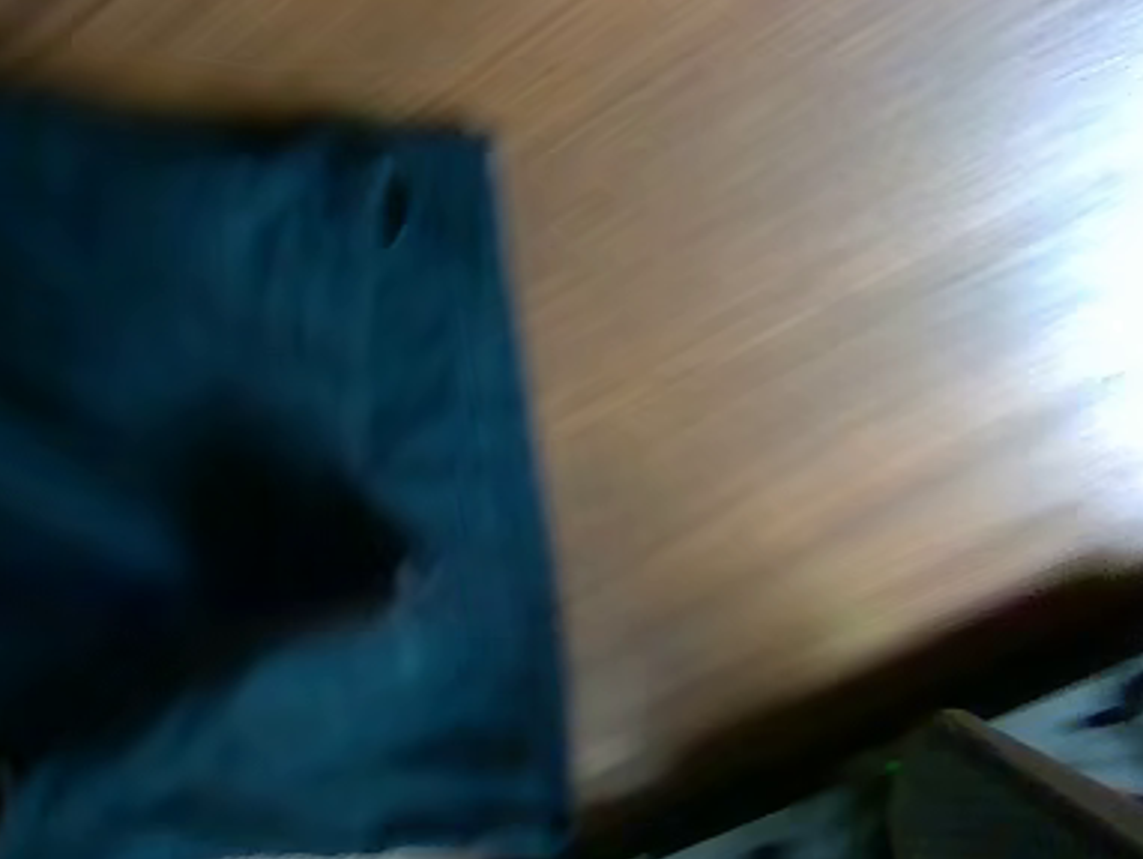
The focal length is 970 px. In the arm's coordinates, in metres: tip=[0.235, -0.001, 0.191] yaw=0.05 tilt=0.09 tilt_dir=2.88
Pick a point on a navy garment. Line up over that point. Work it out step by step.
Navy garment: pixel (19, 429)
Going straight down, the gripper lands at: (509, 247)
Offset right in the image ≈ -0.157 m
Offset up in the image ≈ -0.064 m
Image right, in the arm's axes = (cos(yaw), sin(yaw)) = (cos(0.05), sin(0.05)) = (0.999, 0.050)
Image up, in the arm's axes = (-sin(yaw), cos(yaw)) = (-0.050, 0.999)
Move = offset right × image right + offset up × image up = -0.157 × (0.999, 0.050) + (-0.064) × (-0.050, 0.999) = (-0.154, -0.072) m
Goal = tip + move = (0.235, -0.001) + (-0.154, -0.072) = (0.081, -0.073) m
Length of the move = √((-0.154)² + (-0.072)²) = 0.170 m
Lined up to begin with (within 0.02 m)? 0.170 ≥ 0.02, so no
